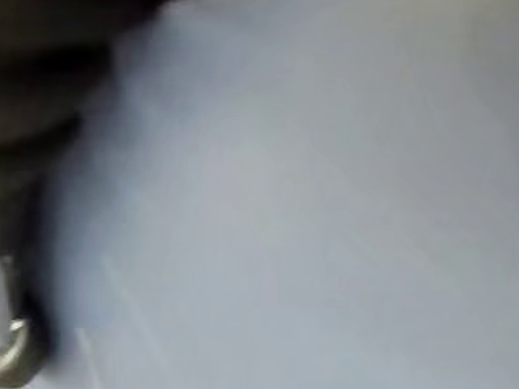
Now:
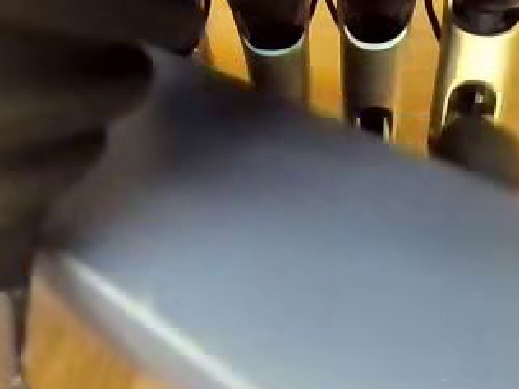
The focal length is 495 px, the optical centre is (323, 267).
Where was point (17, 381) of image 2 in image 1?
on the gripper
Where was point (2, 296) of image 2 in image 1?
on the gripper
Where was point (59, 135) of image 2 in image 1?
on the gripper
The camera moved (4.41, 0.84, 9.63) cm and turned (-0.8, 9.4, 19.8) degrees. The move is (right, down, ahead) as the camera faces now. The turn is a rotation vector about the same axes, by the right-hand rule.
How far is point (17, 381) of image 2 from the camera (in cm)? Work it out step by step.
Same point in image 1: it moves with the camera, so can't triangulate
Depth: about 7.2 cm
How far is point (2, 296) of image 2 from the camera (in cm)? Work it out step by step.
Same point in image 1: it moves with the camera, so can't triangulate
Depth: about 6.1 cm
